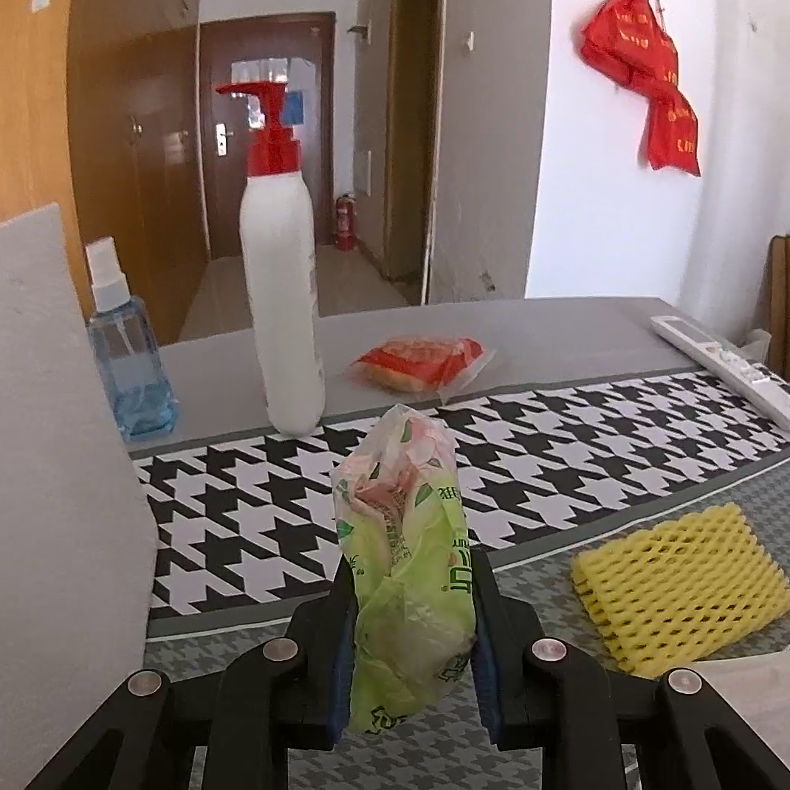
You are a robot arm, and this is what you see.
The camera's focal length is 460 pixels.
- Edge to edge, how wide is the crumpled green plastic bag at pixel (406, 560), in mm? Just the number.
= 28
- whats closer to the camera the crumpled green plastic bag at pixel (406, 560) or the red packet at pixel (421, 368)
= crumpled green plastic bag
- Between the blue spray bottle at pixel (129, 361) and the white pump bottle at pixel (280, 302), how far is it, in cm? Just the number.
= 10.8
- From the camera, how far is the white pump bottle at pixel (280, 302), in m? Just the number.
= 0.214
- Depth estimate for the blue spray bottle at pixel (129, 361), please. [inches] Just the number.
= 9.2
